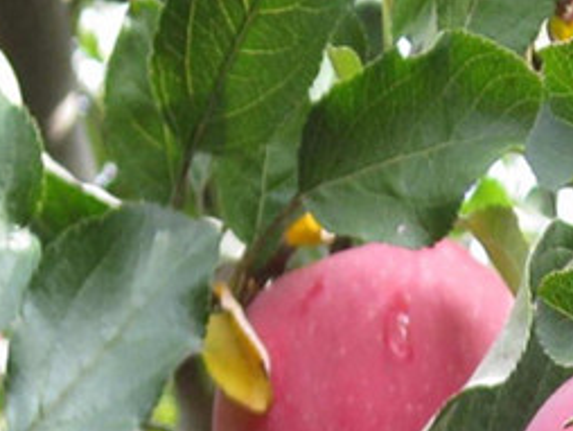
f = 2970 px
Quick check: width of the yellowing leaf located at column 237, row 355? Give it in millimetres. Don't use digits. Thirteen millimetres.
